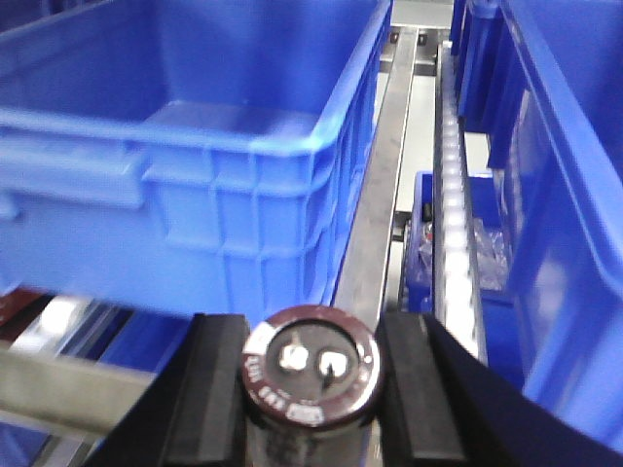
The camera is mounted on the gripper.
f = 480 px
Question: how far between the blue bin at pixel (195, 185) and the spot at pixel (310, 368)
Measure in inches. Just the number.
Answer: 8.6

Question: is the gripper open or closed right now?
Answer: it's closed around something, with a dark finger on each side.

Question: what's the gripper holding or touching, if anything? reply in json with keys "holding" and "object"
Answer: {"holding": true, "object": "shiny dark reddish-brown round object"}

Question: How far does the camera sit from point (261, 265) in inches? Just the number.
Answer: 12.7

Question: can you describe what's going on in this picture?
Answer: several blue plastic bins sit on and around a rack with metal rails. at the bottom of the view, dark gripper fingers are in front of the bins. light reflections show up as rows of bright streaks on the bins.

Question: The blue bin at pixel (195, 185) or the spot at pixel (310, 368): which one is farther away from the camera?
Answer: blue bin

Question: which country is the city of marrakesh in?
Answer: morocco

